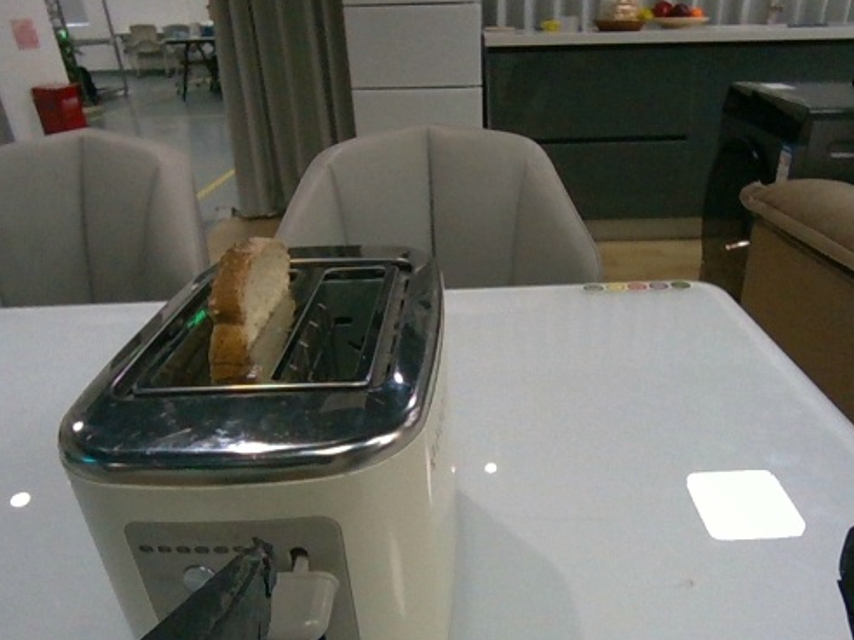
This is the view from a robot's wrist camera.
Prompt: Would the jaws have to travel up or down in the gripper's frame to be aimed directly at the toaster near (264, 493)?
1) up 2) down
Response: 2

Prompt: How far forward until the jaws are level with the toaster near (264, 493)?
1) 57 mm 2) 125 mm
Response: 2

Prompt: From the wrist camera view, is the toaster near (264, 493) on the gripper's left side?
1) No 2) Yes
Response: 2

